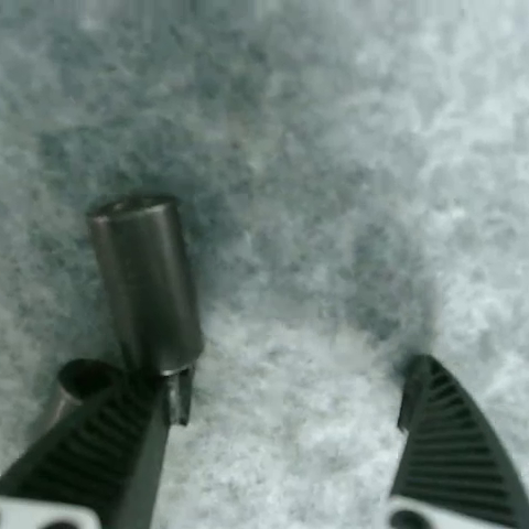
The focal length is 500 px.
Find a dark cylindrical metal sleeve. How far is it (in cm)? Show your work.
Location: (136, 230)
Opposite edges: (107, 294), (192, 276)
Size in the image = √((192 - 107)² + (294 - 276)²) = 87 px
True size ≈ 1.7 cm
Distance from the camera = focal length · true size / size in the image = 500 · 1.7 / 87 = 9.8 cm
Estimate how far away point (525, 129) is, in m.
0.091
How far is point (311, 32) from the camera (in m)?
0.086
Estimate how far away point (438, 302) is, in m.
0.103
